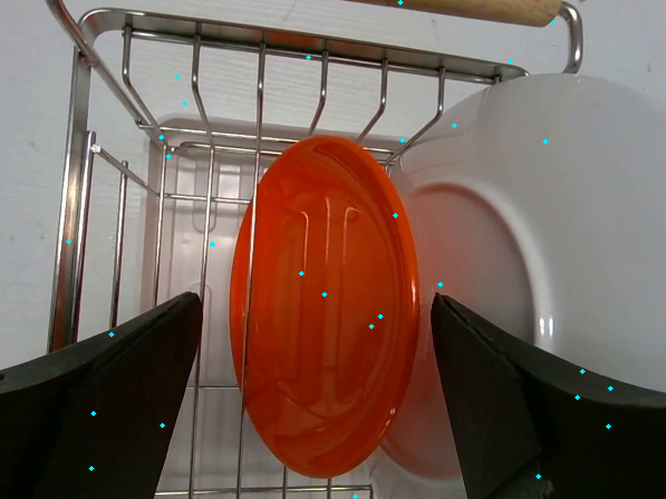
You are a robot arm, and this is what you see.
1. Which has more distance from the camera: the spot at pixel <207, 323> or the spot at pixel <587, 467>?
the spot at pixel <207, 323>
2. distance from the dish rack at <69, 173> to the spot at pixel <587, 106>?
~17 cm
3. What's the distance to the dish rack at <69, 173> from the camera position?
~15 cm
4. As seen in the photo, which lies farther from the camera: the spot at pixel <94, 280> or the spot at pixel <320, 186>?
the spot at pixel <94, 280>
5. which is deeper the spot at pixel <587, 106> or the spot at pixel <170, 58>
the spot at pixel <170, 58>
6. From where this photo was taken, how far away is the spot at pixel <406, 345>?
~15 cm
